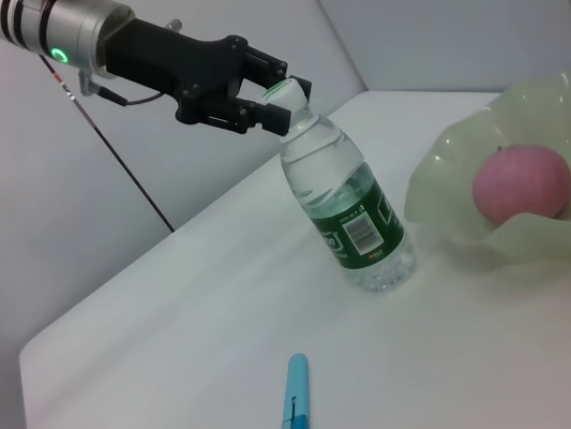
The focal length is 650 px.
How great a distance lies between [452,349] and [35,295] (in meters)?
0.607

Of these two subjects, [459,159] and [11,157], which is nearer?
[459,159]

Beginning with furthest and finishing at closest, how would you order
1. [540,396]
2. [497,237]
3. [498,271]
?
[498,271] > [497,237] > [540,396]

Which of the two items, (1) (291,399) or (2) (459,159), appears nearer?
(1) (291,399)

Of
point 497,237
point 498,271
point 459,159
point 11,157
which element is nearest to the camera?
point 497,237

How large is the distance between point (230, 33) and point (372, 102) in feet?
0.701

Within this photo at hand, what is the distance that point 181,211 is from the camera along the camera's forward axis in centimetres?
93.4

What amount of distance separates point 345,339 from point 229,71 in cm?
21.5

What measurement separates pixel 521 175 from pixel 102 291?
1.860ft

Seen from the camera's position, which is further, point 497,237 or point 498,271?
point 498,271

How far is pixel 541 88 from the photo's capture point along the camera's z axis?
54.3 centimetres

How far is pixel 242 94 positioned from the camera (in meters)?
0.913

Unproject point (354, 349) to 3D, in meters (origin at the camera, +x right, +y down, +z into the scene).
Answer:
(0.050, 0.098, 0.473)

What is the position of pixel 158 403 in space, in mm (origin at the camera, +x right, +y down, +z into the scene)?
(-108, 160, 551)

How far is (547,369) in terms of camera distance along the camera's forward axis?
370 mm

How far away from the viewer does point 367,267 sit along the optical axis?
0.507m

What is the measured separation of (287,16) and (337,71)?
0.107 metres

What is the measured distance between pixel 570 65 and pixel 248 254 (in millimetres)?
367

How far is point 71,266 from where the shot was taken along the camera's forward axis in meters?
0.864

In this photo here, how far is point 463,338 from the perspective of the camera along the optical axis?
0.424 metres

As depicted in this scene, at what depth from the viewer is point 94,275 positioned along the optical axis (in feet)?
2.892

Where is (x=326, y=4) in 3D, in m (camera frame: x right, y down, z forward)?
(0.055, -0.285, 0.888)

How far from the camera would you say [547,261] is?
1.458 ft
